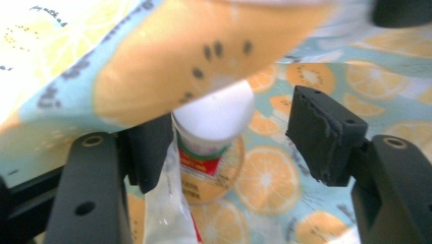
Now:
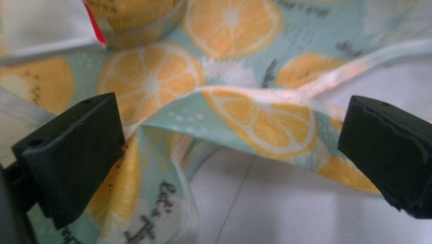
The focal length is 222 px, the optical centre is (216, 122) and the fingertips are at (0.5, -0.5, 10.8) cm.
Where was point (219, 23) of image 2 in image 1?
[258, 184]
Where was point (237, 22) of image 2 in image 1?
[270, 183]
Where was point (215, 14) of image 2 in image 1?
[255, 178]
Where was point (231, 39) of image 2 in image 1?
[266, 196]
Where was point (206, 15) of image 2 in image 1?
[249, 178]
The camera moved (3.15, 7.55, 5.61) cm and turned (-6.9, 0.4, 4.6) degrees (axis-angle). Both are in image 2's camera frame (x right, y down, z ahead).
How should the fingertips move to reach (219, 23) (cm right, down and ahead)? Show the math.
Match in image 1: (258, 184)
Lens distortion: small
With the camera's turn undone = (258, 184) rotated by (6.9, -0.4, -4.6) degrees = (259, 153)
Parallax in y = 153 - 23 = 130 px
Pixels from centre = 153 - 122 = 31 px
Depth = (focal length × move down - pixels from centre × move ahead) / parallax = (222 × 7.55 - 31 × 5.61) / 130 = (1676.1 - 173.91) / 130 = 1502.19 / 130 = 11.6 cm
Right of the camera = (x - centre x) × depth / focal length = (219 - 216) × 11.6 / 222 = 0.2 cm
Down from the camera = (y - centre y) × depth / focal length = (23 - 122) × 11.6 / 222 = -5.2 cm
From the fingertips = (right, down, depth) - fingertips = (0.2, -5.2, 11.6) - (0.5, -0.5, 10.8) = (-0.3, -4.7, 0.8) cm
Between the fingers? no
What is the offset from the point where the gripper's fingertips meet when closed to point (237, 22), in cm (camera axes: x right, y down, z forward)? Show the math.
Match in image 1: (270, 183)
Lens distortion: small
With the camera's turn undone = (270, 183) rotated by (6.9, -0.4, -4.6) degrees = (271, 151)
Parallax in y = 151 - 22 = 129 px
Pixels from centre = 151 - 122 = 29 px
Depth = (focal length × move down - pixels from centre × move ahead) / parallax = (222 × 7.55 - 29 × 5.61) / 129 = (1676.1 - 162.69) / 129 = 1513.41 / 129 = 11.7 cm
Right of the camera = (x - centre x) × depth / focal length = (237 - 216) × 11.7 / 222 = 1.1 cm
Down from the camera = (y - centre y) × depth / focal length = (22 - 122) × 11.7 / 222 = -5.3 cm
From the fingertips = (right, down, depth) - fingertips = (1.1, -5.3, 11.7) - (0.5, -0.5, 10.8) = (0.6, -4.8, 0.9) cm
Between the fingers? no
